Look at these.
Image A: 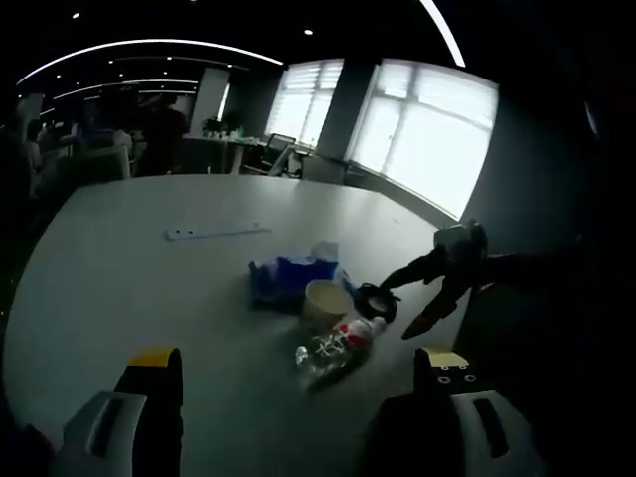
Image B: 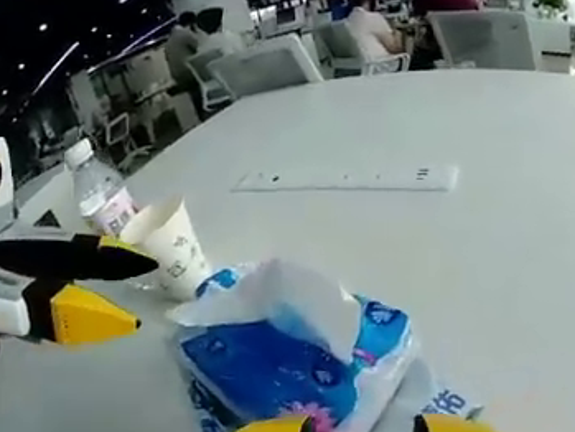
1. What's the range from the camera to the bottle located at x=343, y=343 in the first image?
28.4 centimetres
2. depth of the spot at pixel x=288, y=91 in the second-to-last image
349.4 centimetres
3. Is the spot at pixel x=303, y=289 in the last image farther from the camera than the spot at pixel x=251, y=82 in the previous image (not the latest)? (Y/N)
N
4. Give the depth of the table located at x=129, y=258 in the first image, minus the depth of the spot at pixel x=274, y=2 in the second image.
-328.6 centimetres
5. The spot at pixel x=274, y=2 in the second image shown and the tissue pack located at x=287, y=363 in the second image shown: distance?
434.3 centimetres
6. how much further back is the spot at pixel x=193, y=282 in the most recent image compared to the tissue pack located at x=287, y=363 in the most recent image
16.0 centimetres
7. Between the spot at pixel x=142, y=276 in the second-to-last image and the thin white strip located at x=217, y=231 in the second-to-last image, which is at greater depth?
the thin white strip located at x=217, y=231 in the second-to-last image
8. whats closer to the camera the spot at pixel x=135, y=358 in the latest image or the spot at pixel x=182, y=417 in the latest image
the spot at pixel x=182, y=417 in the latest image
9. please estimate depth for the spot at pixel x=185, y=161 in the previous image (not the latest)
135.3 centimetres
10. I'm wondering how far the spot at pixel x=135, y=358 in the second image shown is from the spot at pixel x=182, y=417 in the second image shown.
9.7 centimetres
